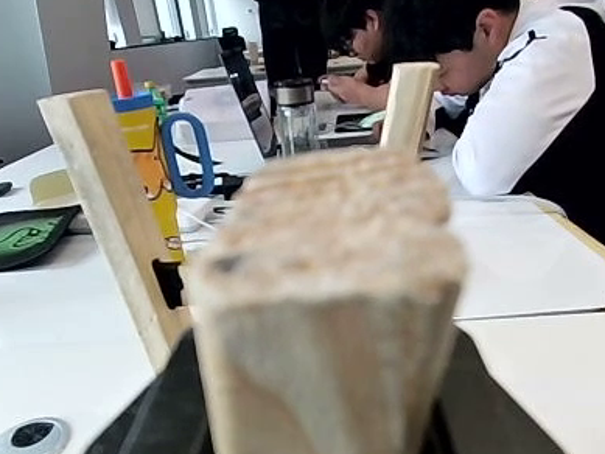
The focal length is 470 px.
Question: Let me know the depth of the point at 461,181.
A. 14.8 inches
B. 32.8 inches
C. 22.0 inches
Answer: B

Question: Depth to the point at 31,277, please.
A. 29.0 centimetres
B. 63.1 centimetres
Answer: B

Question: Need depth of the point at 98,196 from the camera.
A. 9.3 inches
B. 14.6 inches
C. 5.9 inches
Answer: C

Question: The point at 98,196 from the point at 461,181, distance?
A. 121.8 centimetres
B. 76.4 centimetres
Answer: B

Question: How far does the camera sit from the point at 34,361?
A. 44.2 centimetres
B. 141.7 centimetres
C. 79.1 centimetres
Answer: A

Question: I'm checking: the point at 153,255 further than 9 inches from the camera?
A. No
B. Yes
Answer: A

